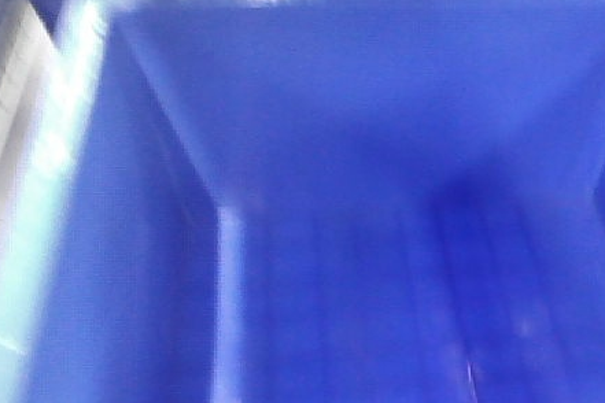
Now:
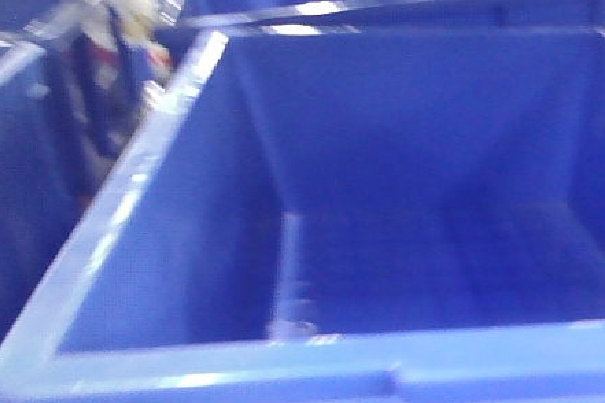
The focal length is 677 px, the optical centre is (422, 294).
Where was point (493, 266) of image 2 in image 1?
[499, 318]
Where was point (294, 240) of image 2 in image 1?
[235, 261]
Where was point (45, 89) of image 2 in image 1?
out of view
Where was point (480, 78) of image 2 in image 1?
[499, 53]
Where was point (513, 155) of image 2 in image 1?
[533, 145]
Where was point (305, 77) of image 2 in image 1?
[235, 53]
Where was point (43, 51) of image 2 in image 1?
out of view
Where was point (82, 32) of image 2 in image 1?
out of view
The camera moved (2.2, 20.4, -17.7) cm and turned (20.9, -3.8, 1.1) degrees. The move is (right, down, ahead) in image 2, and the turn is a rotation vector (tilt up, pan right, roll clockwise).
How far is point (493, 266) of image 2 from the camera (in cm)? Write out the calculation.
Match in image 1: (499, 318)
Lens distortion: small
Corrected for the turn = (499, 318) rotated by (-20.9, 3.8, -1.1) degrees = (557, 580)
Parallax in y = 580 - 266 = 314 px
Pixels from centre = 580 - 294 = 286 px
Depth = (focal length · move down - pixels from centre · move ahead) / parallax = (677 · 20.4 - 286 · (-17.7)) / 314 = (13810.8 - (-5062.2)) / 314 = 18873 / 314 = 60.1 cm
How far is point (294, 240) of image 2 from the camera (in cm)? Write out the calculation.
Match in image 1: (235, 261)
Lens distortion: small
Corrected for the turn = (235, 261) rotated by (-20.9, 3.8, -1.1) degrees = (277, 517)
Parallax in y = 517 - 240 = 277 px
Pixels from centre = 517 - 294 = 223 px
Depth = (focal length · move down - pixels from centre · move ahead) / parallax = (677 · 20.4 - 223 · (-17.7)) / 277 = (13810.8 - (-3947.1)) / 277 = 17757.9 / 277 = 64.1 cm
